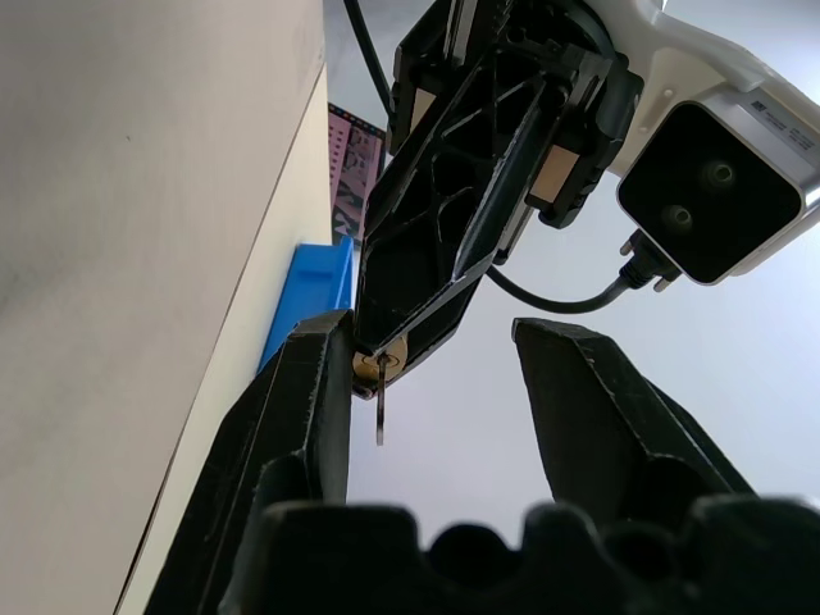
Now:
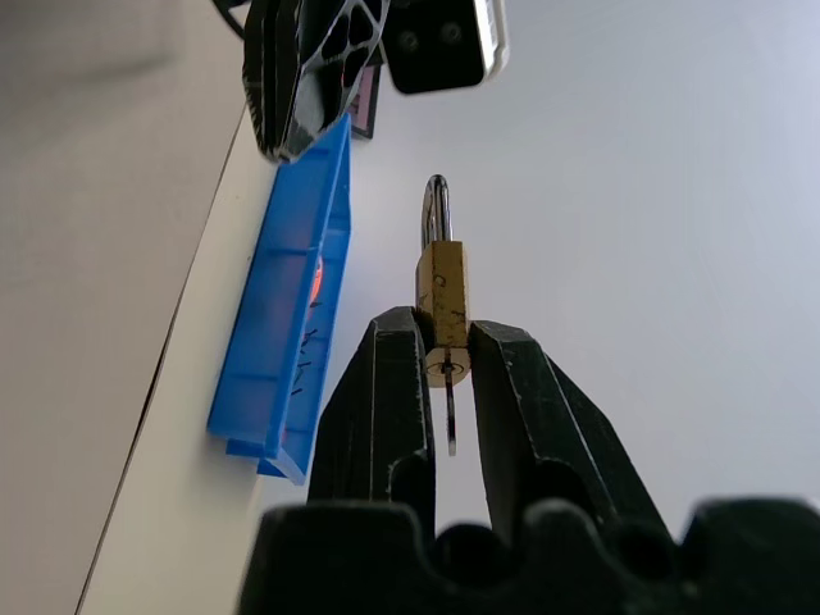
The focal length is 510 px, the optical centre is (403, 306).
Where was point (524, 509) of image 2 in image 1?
on the gripper
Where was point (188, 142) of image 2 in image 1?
[197, 285]
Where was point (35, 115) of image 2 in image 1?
[54, 297]
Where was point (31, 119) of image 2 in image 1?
[50, 302]
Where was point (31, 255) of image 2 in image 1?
[36, 430]
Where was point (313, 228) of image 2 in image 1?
hidden
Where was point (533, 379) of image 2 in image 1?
on the gripper
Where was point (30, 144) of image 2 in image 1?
[47, 324]
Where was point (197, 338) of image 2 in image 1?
[196, 475]
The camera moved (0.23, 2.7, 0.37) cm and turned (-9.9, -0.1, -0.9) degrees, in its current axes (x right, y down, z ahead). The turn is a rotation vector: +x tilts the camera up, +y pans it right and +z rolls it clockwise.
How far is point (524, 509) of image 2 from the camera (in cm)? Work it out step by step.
In image 1: it moves with the camera, so can't triangulate
Depth by eye ≈ 6.5 cm
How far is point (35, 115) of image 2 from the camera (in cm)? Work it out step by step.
In image 1: (54, 297)
Lens distortion: small
Corrected for the turn = (54, 297) rotated by (9.9, 0.1, 0.9) degrees = (50, 202)
Shift in y = 202 - 115 = 87 px
Pixels from centre = 202 - 306 = -104 px
Depth = (focal length × move down - pixels from centre × move ahead) / shift = (510 × 2.7 - (-104) × 0.37) / 87 = (1377 - (-38.48)) / 87 = 1415.48 / 87 = 16.3 cm
